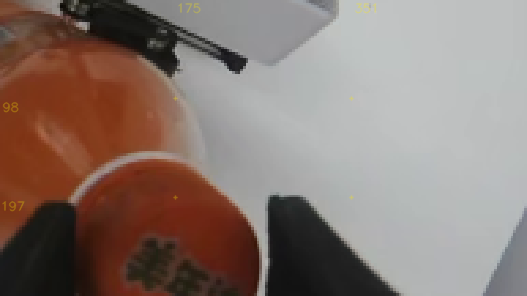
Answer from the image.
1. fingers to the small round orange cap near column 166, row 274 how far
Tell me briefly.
Estimated at 1.6 cm.
